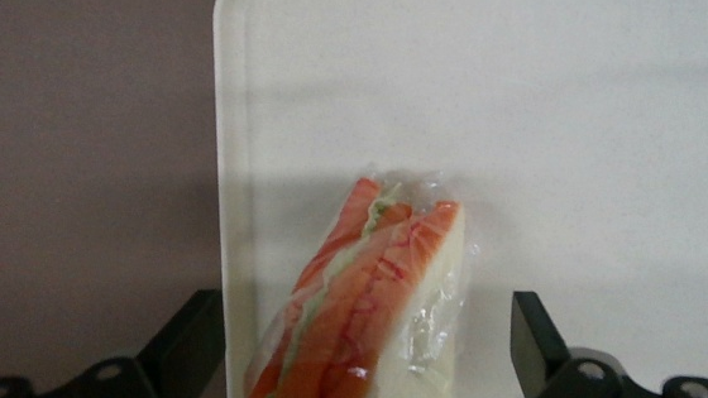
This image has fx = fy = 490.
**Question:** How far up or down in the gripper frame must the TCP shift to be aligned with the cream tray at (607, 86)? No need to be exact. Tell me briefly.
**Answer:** Move the gripper 7 centimeters up.

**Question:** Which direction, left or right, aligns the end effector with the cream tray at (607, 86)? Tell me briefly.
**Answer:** Right, as far as I can tell.

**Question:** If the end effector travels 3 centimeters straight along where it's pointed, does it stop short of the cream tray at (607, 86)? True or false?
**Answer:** True.

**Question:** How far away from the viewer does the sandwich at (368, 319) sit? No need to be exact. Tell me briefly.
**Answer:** 16 centimeters, roughly.

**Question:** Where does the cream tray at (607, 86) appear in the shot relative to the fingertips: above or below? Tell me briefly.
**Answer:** In the shot, the cream tray at (607, 86) is above the fingertips.

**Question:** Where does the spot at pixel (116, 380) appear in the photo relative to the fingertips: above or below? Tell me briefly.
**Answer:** The spot at pixel (116, 380) appears below the fingertips in the photo.

